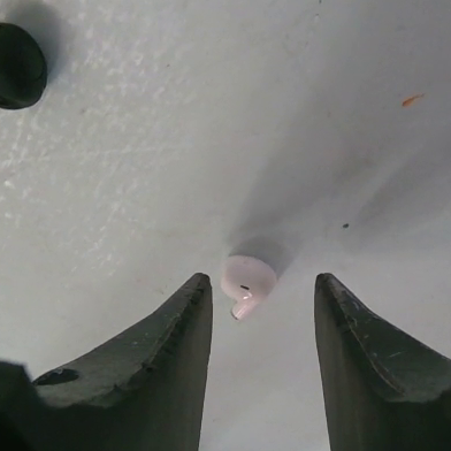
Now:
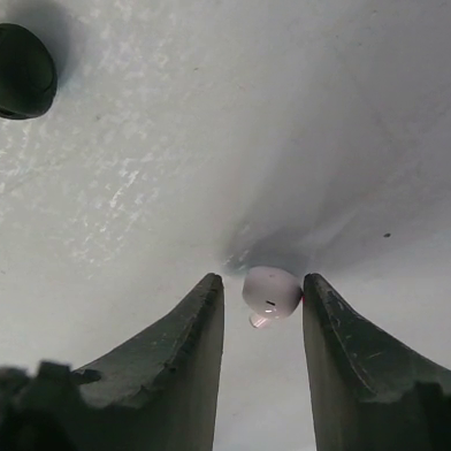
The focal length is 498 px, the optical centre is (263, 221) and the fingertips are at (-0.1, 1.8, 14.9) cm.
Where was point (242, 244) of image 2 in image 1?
[215, 234]
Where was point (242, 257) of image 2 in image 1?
[216, 246]
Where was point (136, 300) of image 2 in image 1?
[118, 293]
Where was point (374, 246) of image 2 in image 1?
[335, 237]
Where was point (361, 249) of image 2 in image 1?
[324, 239]
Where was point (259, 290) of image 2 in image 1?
[234, 277]
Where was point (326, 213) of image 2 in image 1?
[289, 203]
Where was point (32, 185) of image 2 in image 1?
[24, 175]
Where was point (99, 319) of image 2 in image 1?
[83, 312]
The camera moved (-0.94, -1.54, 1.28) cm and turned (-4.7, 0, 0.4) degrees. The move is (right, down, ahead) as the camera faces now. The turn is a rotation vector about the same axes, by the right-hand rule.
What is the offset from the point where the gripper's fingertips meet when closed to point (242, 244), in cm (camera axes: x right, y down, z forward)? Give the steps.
Same point in image 1: (215, 234)
Lens distortion: small
With the camera's turn undone = (215, 234) rotated by (4.7, 0, -0.4) degrees = (215, 193)
Shift in y = 193 − 244 = -51 px
Pixels from centre = 193 − 221 = -28 px
Depth = (focal length × move down − pixels from centre × move ahead) ÷ shift = (498 × (-1.54) − (-28) × 1.28) ÷ (-51) = (-766.92 − (-35.84)) ÷ (-51) = -731.08 ÷ (-51) = 14.3 cm
Right of the camera = (x − centre x) × depth ÷ focal length = (242 − 263) × 14.3 ÷ 498 = -0.6 cm
Down from the camera = (y − centre y) × depth ÷ focal length = (244 − 221) × 14.3 ÷ 498 = 0.7 cm
From the fingertips = (right, down, depth) − fingertips = (-0.6, 0.7, 14.3) − (-0.1, 1.8, 14.9) = (-0.5, -1.1, -0.6) cm
Would the fingertips close on that exact spot? maybe
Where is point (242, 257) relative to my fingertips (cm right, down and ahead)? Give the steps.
Same point in image 1: (216, 246)
Lens distortion: small
With the camera's turn undone = (216, 246) rotated by (4.7, 0, -0.4) degrees = (216, 205)
Shift in y = 205 − 257 = -52 px
Pixels from centre = 205 − 221 = -16 px
Depth = (focal length × move down − pixels from centre × move ahead) ÷ shift = (498 × (-1.54) − (-16) × 1.28) ÷ (-52) = (-766.92 − (-20.48)) ÷ (-52) = -746.44 ÷ (-52) = 14.4 cm
Right of the camera = (x − centre x) × depth ÷ focal length = (242 − 263) × 14.4 ÷ 498 = -0.6 cm
Down from the camera = (y − centre y) × depth ÷ focal length = (257 − 221) × 14.4 ÷ 498 = 1.0 cm
From the fingertips = (right, down, depth) − fingertips = (-0.6, 1.0, 14.4) − (-0.1, 1.8, 14.9) = (-0.5, -0.8, -0.5) cm
Would the fingertips close on that exact spot? yes
